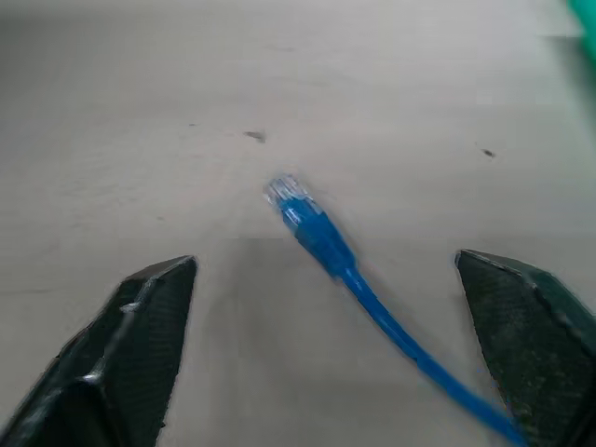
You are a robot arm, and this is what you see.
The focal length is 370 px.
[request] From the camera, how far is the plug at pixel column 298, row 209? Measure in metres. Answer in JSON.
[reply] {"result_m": 0.126}
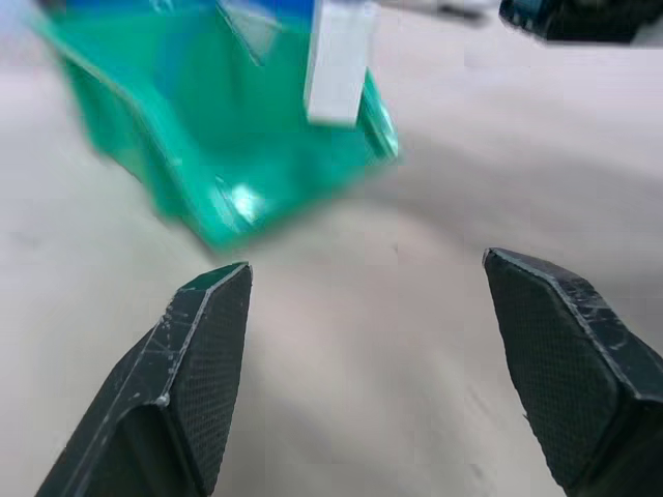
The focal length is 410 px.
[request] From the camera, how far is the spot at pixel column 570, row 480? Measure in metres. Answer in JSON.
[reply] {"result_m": 0.067}
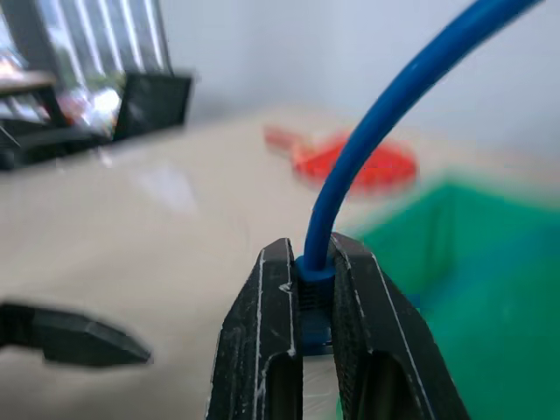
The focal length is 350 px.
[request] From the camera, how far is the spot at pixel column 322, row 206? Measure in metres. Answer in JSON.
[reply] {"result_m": 0.075}
